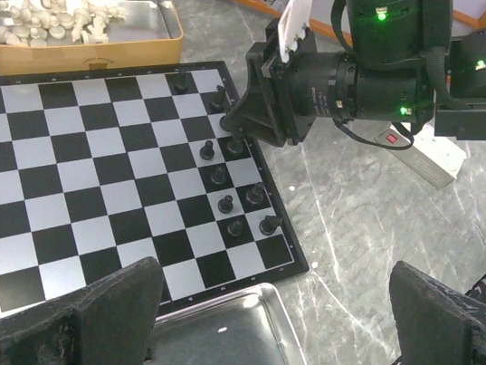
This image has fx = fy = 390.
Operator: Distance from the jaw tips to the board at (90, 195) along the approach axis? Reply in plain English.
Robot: Around 167 mm to go.
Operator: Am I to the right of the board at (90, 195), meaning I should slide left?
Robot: yes
